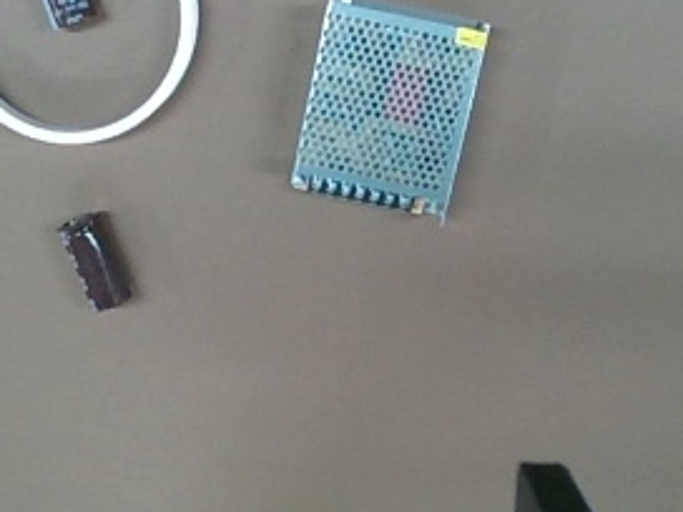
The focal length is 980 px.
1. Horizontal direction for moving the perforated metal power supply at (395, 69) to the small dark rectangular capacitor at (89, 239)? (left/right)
left
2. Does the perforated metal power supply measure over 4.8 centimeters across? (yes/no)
Yes.
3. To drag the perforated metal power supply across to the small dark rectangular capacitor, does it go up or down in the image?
down
